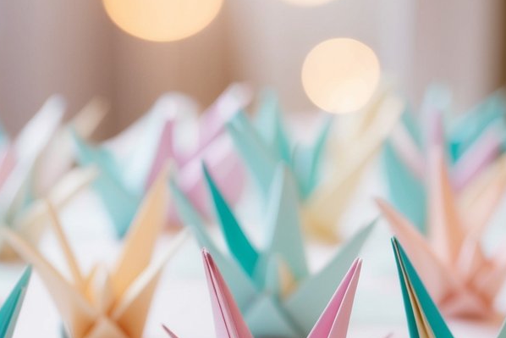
depth reading for the yellow origami crane at <106, 287> (mm) = 776
depth reading for the spot at <277, 319> (mm) = 788
depth reading for the spot at <122, 207> (mm) = 978
